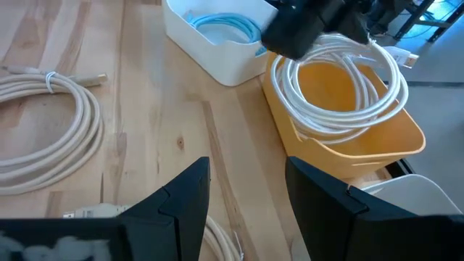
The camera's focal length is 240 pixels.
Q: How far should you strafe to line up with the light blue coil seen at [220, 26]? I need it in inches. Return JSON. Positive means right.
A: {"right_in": -1.2}
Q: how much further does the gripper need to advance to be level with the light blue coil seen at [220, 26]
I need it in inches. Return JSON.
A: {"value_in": 15.5}
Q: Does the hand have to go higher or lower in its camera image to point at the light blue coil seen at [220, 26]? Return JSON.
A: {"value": "up"}
